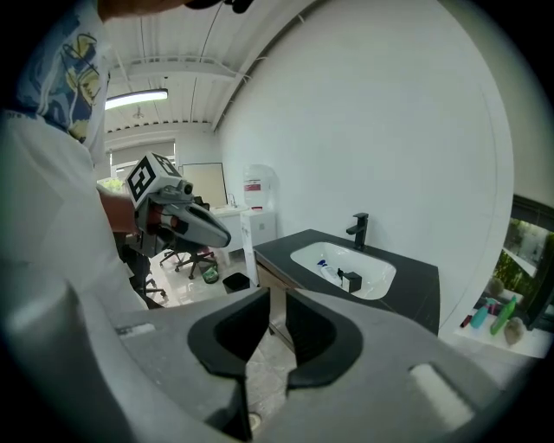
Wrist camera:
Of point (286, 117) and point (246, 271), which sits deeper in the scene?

point (246, 271)

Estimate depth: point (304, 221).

1022 mm

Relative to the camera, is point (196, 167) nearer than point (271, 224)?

no

